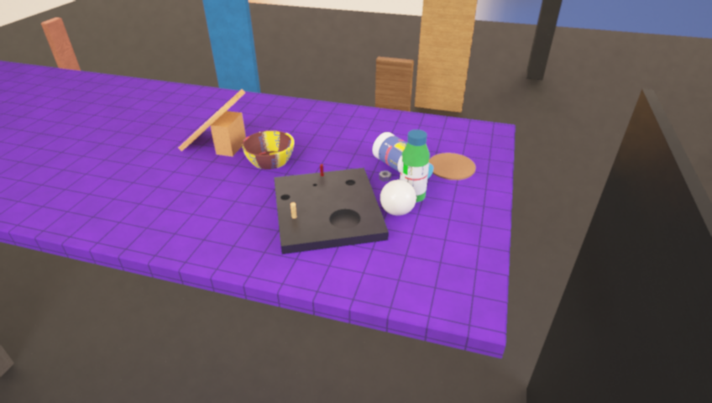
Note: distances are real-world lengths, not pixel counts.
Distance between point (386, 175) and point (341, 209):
13.2 centimetres
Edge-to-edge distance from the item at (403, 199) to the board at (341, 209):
0.6 centimetres
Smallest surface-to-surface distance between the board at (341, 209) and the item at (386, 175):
2.4 centimetres
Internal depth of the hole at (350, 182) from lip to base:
0.6 centimetres
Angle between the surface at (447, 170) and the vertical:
90°
